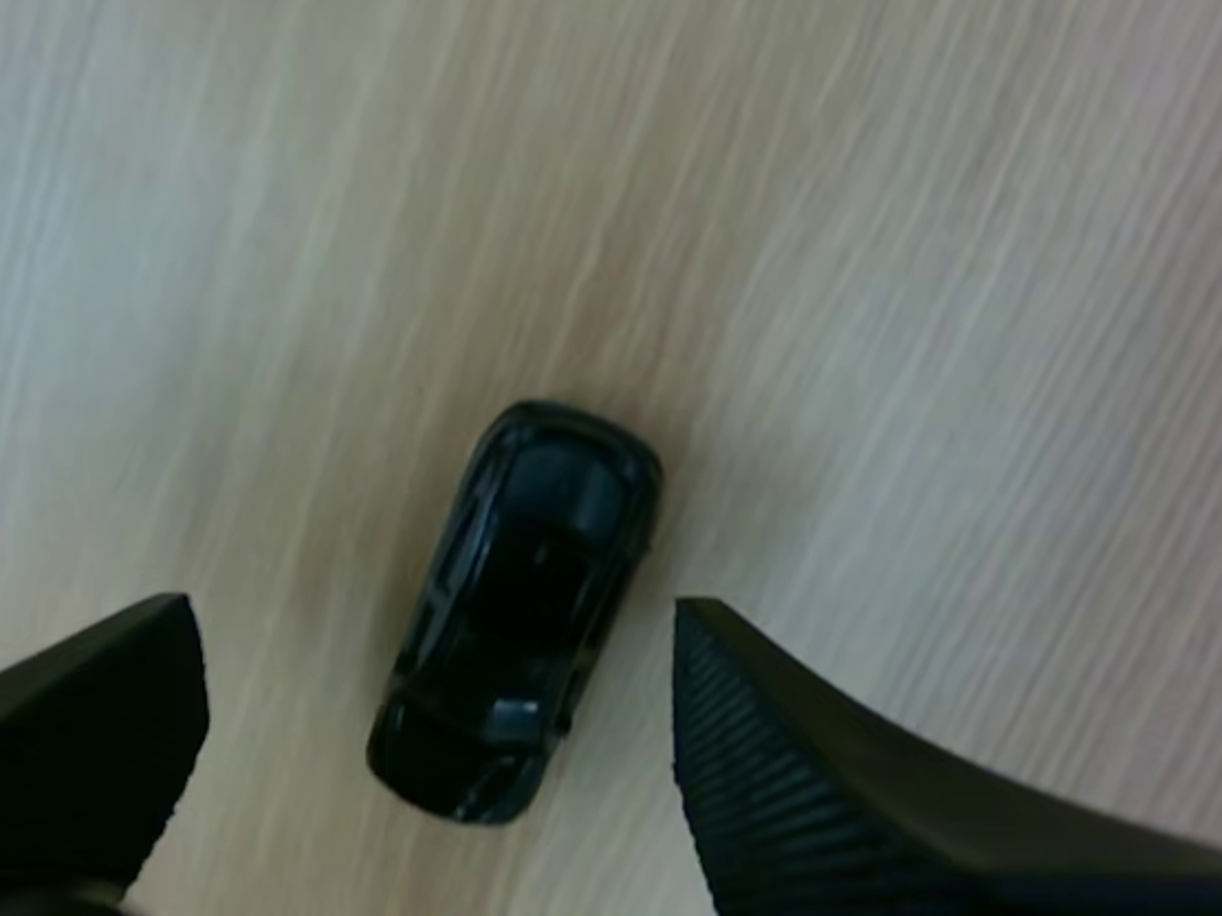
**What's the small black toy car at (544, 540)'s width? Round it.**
1 inch

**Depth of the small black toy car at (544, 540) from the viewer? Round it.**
5 inches

